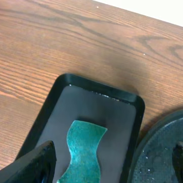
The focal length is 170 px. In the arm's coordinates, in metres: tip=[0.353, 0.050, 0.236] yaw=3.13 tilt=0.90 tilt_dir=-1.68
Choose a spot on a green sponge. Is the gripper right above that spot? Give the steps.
Green sponge: pixel (82, 152)
Spot straight below the gripper: (97, 162)
Error right in the image ≈ -0.027 m
Error up in the image ≈ 0.018 m
Image right, in the arm's axes = (cos(yaw), sin(yaw)) = (cos(3.13), sin(3.13)) = (-1.000, 0.012)
Image up, in the arm's axes = (-sin(yaw), cos(yaw)) = (-0.012, -1.000)
Move = error right * image right + error up * image up = -0.027 * (-1.000, 0.012) + 0.018 * (-0.012, -1.000) = (0.027, -0.018) m
Goal = tip + move = (0.353, 0.050) + (0.027, -0.018) = (0.380, 0.032) m
Distance to move = sqrt(0.027^2 + (-0.018)^2) = 0.032 m
Lined up (within 0.02 m)? 0.032 >= 0.02, so no
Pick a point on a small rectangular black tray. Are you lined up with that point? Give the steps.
Small rectangular black tray: pixel (102, 101)
Spot straight below the gripper: (97, 162)
Error right in the image ≈ 0.007 m
Error up in the image ≈ 0.125 m
Image right, in the arm's axes = (cos(yaw), sin(yaw)) = (cos(3.13), sin(3.13)) = (-1.000, 0.012)
Image up, in the arm's axes = (-sin(yaw), cos(yaw)) = (-0.012, -1.000)
Move = error right * image right + error up * image up = 0.007 * (-1.000, 0.012) + 0.125 * (-0.012, -1.000) = (-0.009, -0.125) m
Goal = tip + move = (0.353, 0.050) + (-0.009, -0.125) = (0.344, -0.075) m
Distance to move = sqrt((-0.009)^2 + (-0.125)^2) = 0.125 m
Lined up (within 0.02 m)? 0.125 >= 0.02, so no
